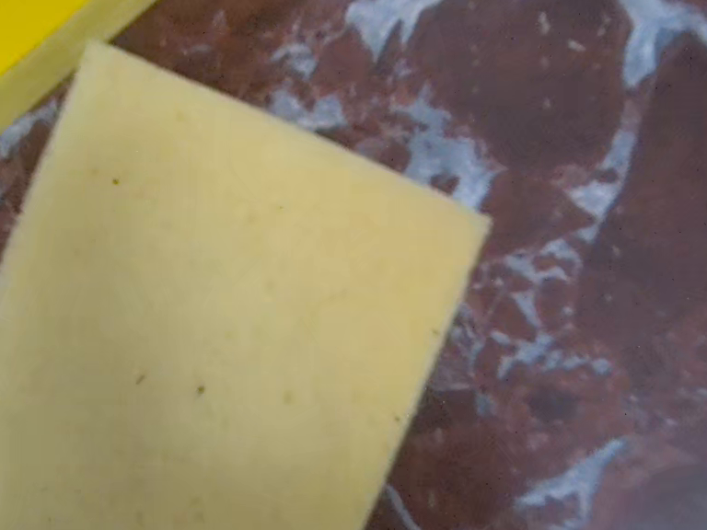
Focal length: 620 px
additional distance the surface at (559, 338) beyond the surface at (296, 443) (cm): 2
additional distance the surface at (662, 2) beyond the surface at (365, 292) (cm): 3
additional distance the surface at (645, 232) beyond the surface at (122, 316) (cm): 3
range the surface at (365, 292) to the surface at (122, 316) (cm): 4
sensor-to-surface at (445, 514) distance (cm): 11
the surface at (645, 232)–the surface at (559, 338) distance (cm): 2
